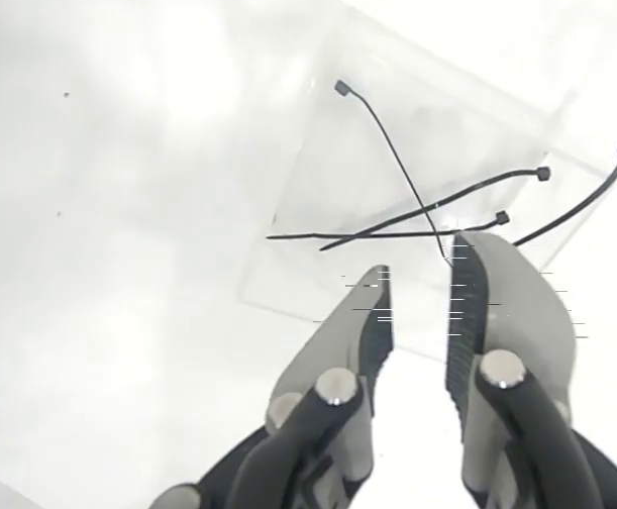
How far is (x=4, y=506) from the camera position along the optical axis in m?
1.854

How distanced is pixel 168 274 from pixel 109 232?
27mm

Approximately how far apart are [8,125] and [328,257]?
11.8 cm

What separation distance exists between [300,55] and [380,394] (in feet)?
0.579

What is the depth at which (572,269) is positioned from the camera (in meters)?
0.184

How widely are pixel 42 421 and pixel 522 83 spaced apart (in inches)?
11.61

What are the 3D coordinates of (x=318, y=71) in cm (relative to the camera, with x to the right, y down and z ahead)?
(0.5, -6.1, 15.6)

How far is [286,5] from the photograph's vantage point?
146 millimetres

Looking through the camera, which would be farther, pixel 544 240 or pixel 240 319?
pixel 240 319

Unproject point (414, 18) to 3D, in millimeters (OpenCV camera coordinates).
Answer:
(35, -75, 141)

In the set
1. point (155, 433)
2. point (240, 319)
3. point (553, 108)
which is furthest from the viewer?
point (155, 433)

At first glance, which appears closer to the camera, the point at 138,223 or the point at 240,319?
the point at 138,223

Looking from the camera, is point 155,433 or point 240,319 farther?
point 155,433

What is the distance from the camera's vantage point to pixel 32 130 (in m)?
0.185

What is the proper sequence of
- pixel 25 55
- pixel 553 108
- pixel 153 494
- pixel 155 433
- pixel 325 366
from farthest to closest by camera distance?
pixel 153 494, pixel 155 433, pixel 25 55, pixel 553 108, pixel 325 366

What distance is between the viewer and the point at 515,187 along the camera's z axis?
16.7 cm

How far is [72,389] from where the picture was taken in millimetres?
266

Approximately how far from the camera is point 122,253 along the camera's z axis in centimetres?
21.1

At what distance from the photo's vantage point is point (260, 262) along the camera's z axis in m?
0.205

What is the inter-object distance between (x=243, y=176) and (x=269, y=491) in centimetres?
13.1

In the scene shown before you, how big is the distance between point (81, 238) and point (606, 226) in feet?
0.718

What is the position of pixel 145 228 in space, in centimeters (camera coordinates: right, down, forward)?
(-6.1, -1.0, 20.2)

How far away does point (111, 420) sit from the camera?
0.917ft
